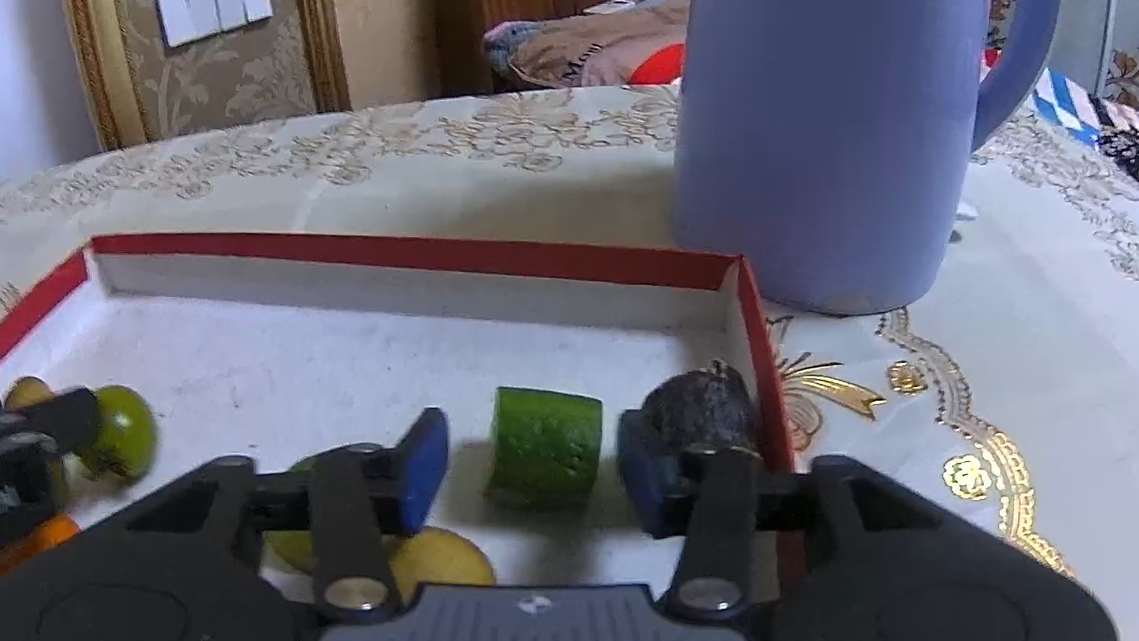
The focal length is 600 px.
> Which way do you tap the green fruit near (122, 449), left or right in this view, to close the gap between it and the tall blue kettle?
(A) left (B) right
(B)
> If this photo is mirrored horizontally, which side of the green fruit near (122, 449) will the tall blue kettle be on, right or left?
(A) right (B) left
(B)
